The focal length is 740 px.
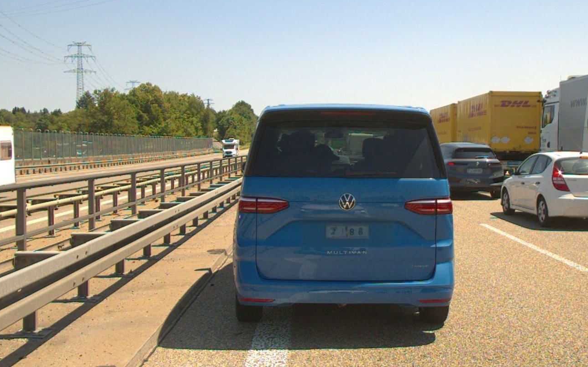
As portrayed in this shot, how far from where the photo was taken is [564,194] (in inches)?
562

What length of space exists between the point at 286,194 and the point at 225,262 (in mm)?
4363

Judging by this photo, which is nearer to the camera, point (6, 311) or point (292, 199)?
point (6, 311)

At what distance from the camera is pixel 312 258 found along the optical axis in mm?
5830

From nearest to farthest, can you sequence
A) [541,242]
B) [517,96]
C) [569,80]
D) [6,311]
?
[6,311], [541,242], [569,80], [517,96]

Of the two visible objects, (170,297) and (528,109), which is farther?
(528,109)

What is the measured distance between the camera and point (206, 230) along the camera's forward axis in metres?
13.0

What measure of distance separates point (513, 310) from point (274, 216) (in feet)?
8.62

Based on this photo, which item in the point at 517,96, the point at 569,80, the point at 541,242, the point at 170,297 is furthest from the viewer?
the point at 517,96

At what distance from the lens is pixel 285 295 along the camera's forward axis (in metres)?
5.77

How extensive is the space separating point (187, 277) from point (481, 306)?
128 inches

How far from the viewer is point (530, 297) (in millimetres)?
7640

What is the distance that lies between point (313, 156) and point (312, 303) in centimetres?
117

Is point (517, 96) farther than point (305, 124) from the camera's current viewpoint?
Yes

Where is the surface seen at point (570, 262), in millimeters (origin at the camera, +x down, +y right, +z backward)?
(1054, 3829, -10099)

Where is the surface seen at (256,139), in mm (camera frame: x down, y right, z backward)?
(-345, -305, -6029)

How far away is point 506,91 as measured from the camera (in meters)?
33.9

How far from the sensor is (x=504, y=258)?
10394mm

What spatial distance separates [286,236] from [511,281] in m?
3.94

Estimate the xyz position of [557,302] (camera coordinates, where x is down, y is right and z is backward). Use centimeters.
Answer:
(115, 267, -742)

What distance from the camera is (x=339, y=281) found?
19.2 ft

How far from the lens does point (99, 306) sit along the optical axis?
684 centimetres

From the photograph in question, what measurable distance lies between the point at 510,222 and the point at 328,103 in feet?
33.2
